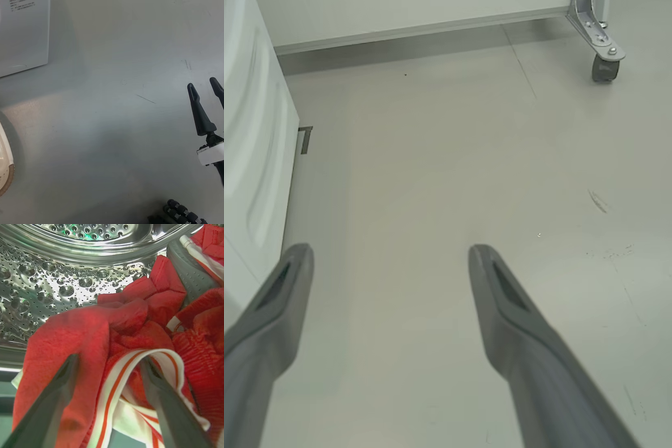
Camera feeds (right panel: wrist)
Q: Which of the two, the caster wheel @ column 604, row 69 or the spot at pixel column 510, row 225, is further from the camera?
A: The caster wheel @ column 604, row 69 is further away.
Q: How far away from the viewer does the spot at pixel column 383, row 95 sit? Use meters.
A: 0.796 meters.
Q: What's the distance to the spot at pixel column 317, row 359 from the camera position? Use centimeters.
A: It's 44.9 centimeters away.
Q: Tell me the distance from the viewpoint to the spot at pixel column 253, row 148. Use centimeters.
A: About 46.7 centimeters from the camera.
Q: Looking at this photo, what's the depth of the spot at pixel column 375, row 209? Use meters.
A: The depth is 0.600 meters.
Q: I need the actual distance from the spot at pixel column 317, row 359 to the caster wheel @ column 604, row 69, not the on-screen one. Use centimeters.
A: It's about 68.8 centimeters.
